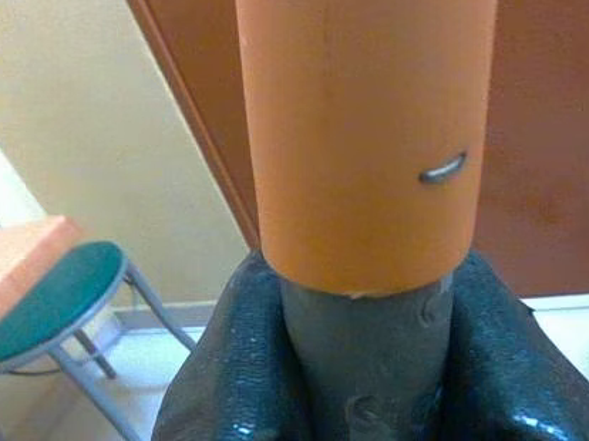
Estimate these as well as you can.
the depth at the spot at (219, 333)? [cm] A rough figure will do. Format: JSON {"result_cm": 7}
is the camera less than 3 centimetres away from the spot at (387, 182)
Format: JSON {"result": false}
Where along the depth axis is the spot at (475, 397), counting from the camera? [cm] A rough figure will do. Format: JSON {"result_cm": 6}
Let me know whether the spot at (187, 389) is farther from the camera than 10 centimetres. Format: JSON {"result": false}
